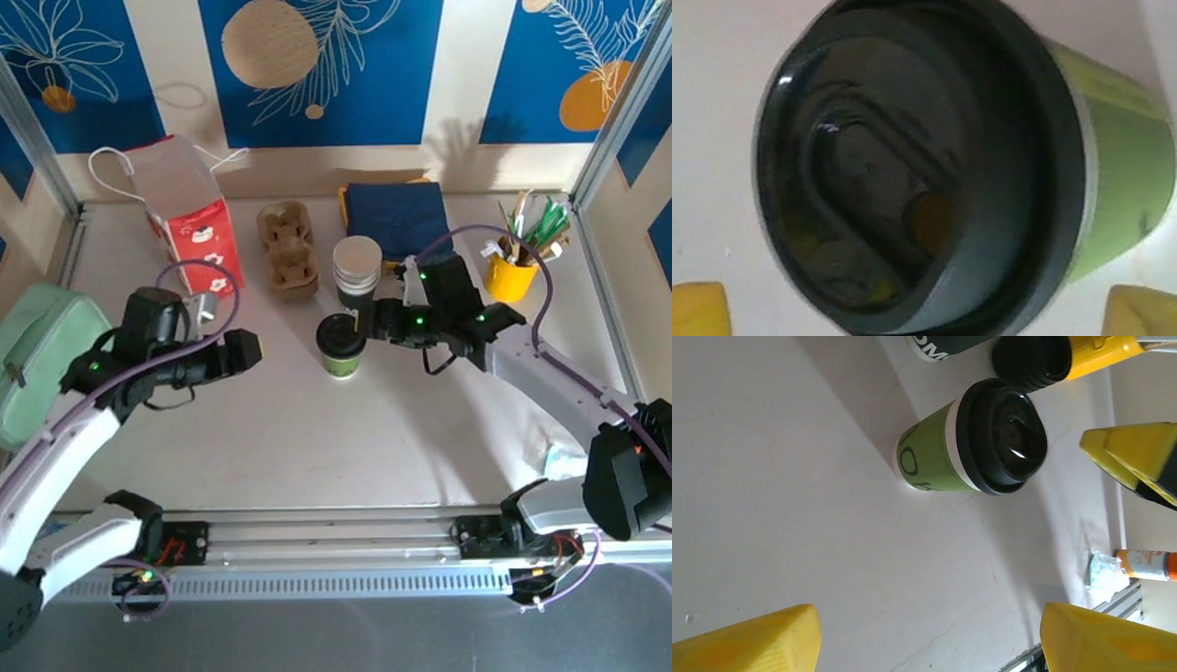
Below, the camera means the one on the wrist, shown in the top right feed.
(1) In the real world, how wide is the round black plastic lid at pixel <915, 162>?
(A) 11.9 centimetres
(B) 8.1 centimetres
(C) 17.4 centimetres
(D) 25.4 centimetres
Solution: B
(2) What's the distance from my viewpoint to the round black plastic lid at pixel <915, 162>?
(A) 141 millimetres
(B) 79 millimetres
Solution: A
